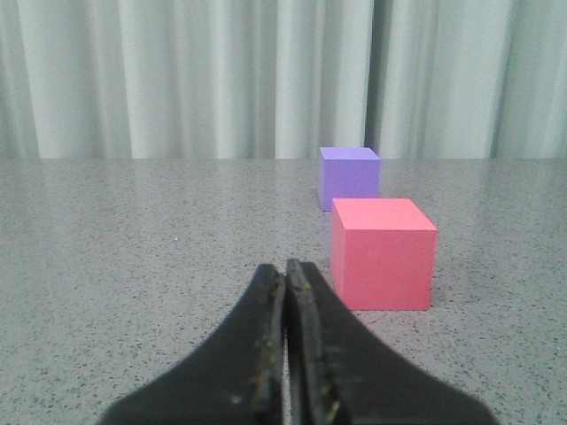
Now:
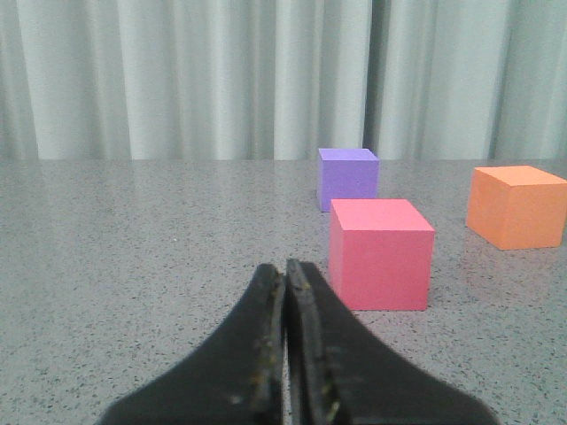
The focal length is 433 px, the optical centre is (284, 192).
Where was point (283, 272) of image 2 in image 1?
[284, 272]
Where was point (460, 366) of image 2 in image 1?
[462, 366]
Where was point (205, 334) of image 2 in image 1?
[206, 333]
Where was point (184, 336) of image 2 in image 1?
[185, 336]
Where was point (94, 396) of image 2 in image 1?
[95, 396]
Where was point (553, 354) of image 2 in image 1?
[556, 354]
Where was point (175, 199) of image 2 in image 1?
[176, 198]
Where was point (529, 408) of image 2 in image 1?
[532, 408]
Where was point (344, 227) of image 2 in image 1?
[345, 227]
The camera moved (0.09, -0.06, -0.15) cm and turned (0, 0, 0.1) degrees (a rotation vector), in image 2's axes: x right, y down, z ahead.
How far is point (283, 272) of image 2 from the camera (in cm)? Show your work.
Same point in image 1: (284, 272)
Lens distortion: small
With the camera's turn undone = (284, 272) rotated by (0, 0, -0.1) degrees = (284, 272)
Disparity in x = 284 − 283 = 1 px, too small to triangulate
Estimated depth ≈ 35.2 cm
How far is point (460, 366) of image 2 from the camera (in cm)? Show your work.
Same point in image 1: (462, 366)
Lens distortion: small
With the camera's turn undone = (462, 366) rotated by (0, 0, -0.1) degrees = (462, 366)
Disparity in x = 462 − 460 = 2 px, too small to triangulate
Estimated depth ≈ 25.0 cm
